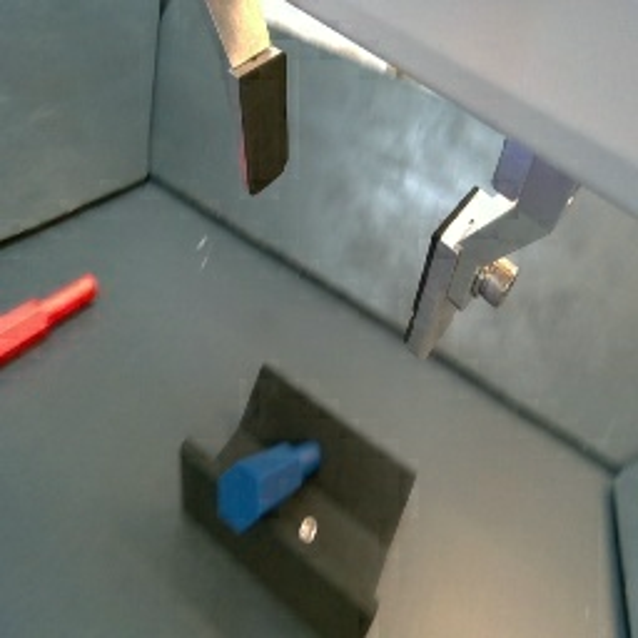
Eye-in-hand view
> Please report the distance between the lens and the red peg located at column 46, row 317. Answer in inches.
11.8 in or so.
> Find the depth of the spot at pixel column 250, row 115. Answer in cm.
Looks like 14.2 cm.
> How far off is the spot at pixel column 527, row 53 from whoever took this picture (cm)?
Looks like 6.0 cm.
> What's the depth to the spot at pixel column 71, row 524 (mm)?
225 mm or so.
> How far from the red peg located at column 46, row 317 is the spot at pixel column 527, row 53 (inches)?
13.4 in
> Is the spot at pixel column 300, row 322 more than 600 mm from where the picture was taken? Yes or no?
no
